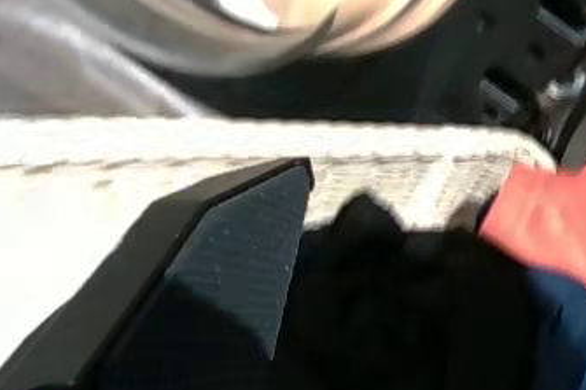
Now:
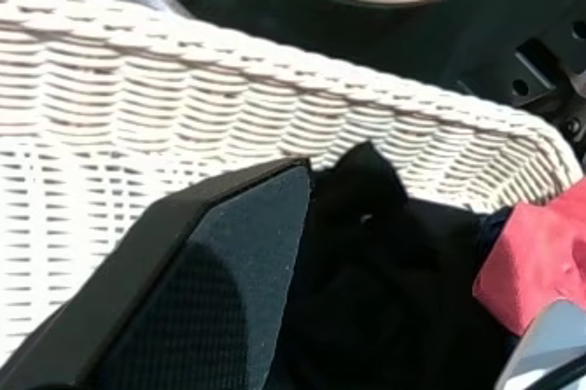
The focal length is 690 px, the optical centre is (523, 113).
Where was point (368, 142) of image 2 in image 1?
[361, 193]
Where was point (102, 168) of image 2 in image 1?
hidden
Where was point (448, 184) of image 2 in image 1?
[438, 212]
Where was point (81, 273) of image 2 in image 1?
hidden
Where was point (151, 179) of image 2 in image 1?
hidden
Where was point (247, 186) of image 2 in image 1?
on the gripper
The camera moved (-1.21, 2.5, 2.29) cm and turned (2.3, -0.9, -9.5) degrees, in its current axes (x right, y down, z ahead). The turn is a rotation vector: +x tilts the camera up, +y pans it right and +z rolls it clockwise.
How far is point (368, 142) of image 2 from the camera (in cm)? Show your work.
Same point in image 1: (361, 193)
Lens distortion: small
Without the rotation = (361, 193) rotated by (-2.3, 0.9, 9.5) degrees = (358, 194)
Parallax in y = 194 - 142 = 52 px
Pixels from centre = 194 - 113 = 81 px
Depth = (focal length * move down - pixels from centre * move ahead) / parallax = (690 * 2.5 - 81 * 2.29) / 52 = (1725 - 185.49) / 52 = 1539.51 / 52 = 29.6 cm
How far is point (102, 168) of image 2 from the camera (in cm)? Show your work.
Same point in image 1: hidden, so can't triangulate
Depth by eye ~ 24.7 cm
